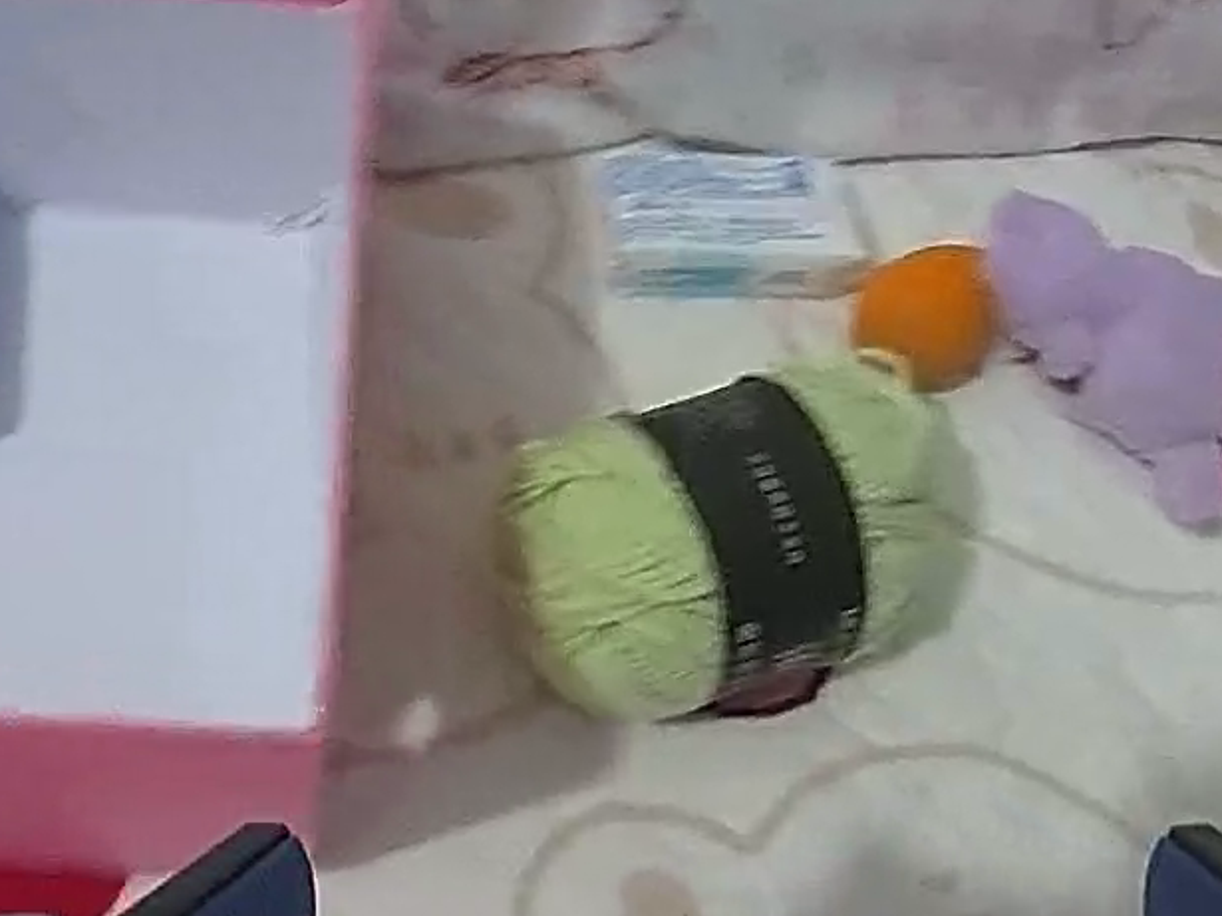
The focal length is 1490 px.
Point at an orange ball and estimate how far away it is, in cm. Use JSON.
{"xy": [922, 308], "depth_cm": 45.0}
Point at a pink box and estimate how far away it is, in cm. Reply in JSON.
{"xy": [40, 622], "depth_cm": 35.7}
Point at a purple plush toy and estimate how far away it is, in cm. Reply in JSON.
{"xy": [1121, 326], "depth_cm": 45.9}
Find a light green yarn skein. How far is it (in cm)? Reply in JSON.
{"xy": [603, 551], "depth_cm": 34.8}
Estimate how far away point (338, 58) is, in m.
0.373
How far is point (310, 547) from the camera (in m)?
0.390
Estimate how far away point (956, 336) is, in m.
0.456
